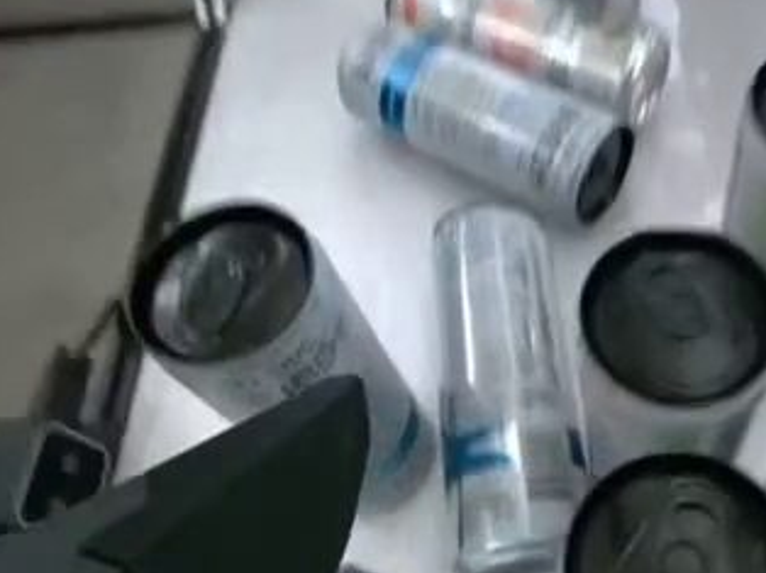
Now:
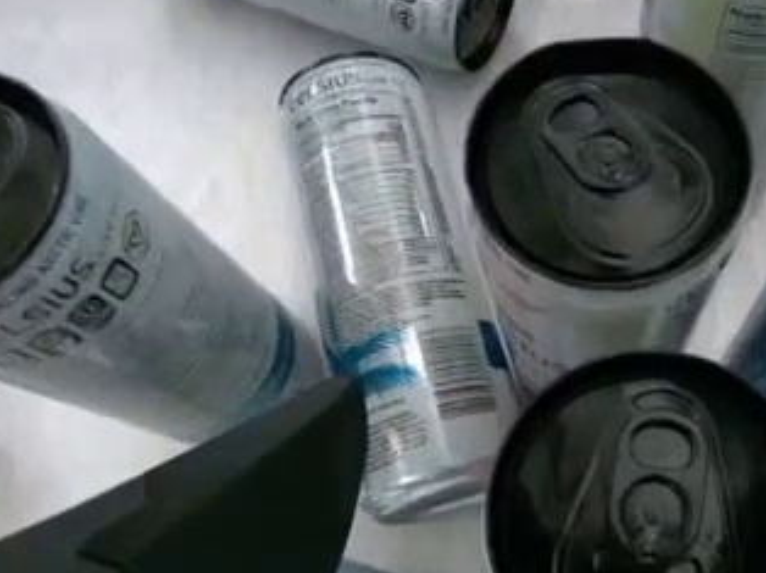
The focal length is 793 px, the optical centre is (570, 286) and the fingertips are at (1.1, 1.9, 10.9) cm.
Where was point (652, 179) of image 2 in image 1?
[711, 332]
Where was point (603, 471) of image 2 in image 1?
[652, 536]
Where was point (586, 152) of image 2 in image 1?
[667, 307]
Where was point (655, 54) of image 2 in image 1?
[723, 248]
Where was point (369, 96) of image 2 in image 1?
[504, 237]
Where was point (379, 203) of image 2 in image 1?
[500, 322]
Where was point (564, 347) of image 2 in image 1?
[636, 449]
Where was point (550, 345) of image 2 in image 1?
[625, 446]
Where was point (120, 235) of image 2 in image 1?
[332, 327]
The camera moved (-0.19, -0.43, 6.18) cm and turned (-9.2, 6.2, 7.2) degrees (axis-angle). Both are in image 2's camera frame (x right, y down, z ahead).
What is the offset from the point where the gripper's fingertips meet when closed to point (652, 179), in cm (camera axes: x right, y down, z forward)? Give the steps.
Match in image 1: (711, 332)
Lens distortion: small
With the camera's turn undone = (711, 332) rotated by (9.2, -6.2, -7.2) degrees = (621, 192)
Parallax in x = 621 - 652 = -31 px
Pixels from centre = 621 - 570 = 51 px
Depth = (focal length * move right - pixels from centre * move ahead) / parallax = (793 * (-0.19) - 51 * 6.18) / (-31) = (-150.67 - 315.18) / (-31) = -465.85 / (-31) = 15.0 cm
Right of the camera = (x - centre x) * depth / focal length = (652 - 570) * 15.0 / 793 = 1.6 cm
Down from the camera = (y - centre y) * depth / focal length = (179 - 286) * 15.0 / 793 = -2.0 cm
From the fingertips = (right, down, depth) - fingertips = (1.6, -2.0, 15.0) - (1.1, 1.9, 10.9) = (0.5, -3.9, 4.1) cm
If I closed now, would that point be between the fingertips? no
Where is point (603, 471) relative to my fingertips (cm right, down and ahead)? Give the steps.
Match in image 1: (652, 536)
Lens distortion: small
With the camera's turn undone = (652, 536) rotated by (9.2, -6.2, -7.2) degrees = (586, 394)
Parallax in y = 394 - 471 = -77 px
Pixels from centre = 394 - 286 = 108 px
Depth = (focal length * move down - pixels from centre * move ahead) / parallax = (793 * (-0.43) - 108 * 6.18) / (-77) = (-340.99 - 667.44) / (-77) = -1008.43 / (-77) = 13.1 cm
Right of the camera = (x - centre x) * depth / focal length = (603 - 570) * 13.1 / 793 = 0.5 cm
Down from the camera = (y - centre y) * depth / focal length = (471 - 286) * 13.1 / 793 = 3.1 cm
From the fingertips = (right, down, depth) - fingertips = (0.5, 3.1, 13.1) - (1.1, 1.9, 10.9) = (-0.6, 1.2, 2.2) cm
If I closed now, would that point be between the fingertips? no
